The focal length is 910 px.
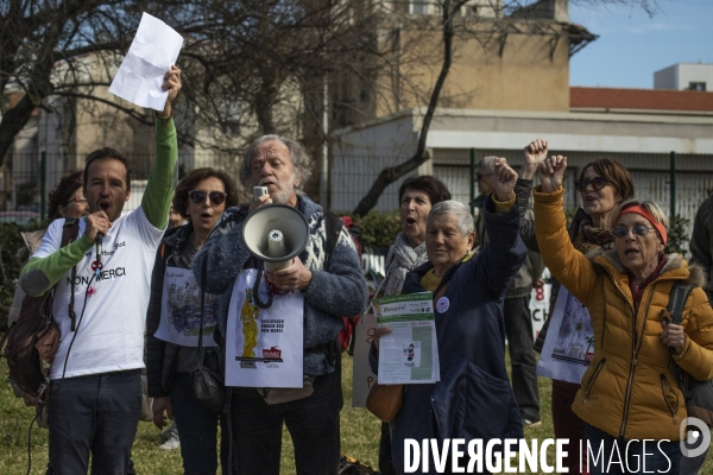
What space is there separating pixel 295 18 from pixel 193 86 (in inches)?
69.0

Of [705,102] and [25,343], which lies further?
[705,102]

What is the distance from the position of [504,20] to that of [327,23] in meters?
3.73

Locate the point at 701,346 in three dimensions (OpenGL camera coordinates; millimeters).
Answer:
(1520, -479, -4016)

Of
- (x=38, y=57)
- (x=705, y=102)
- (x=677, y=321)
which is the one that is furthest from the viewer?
(x=705, y=102)

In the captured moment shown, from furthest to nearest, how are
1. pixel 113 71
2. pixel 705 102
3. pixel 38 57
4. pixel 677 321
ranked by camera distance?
1. pixel 705 102
2. pixel 113 71
3. pixel 38 57
4. pixel 677 321

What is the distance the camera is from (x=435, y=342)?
13.1 feet

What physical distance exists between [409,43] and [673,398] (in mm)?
12745

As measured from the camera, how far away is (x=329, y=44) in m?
13.2

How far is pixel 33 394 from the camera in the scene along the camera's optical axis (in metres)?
4.14

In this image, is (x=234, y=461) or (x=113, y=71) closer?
(x=234, y=461)

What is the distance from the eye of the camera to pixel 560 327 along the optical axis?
4.80 m

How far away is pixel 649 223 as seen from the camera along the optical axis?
411cm

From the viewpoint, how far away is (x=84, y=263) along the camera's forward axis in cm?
417

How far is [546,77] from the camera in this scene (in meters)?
35.8

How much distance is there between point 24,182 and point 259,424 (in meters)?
10.9

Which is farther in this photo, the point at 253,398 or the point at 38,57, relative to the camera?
the point at 38,57

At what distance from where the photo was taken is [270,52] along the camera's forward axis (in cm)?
1255

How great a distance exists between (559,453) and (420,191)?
1.69 meters

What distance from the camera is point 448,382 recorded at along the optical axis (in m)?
3.99

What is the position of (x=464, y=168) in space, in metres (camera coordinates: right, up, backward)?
(2.31, 1.49, -19.58)

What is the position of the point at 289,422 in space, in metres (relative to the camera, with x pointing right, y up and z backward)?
(-0.30, -0.82, -4.04)

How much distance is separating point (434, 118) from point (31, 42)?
8.77 m
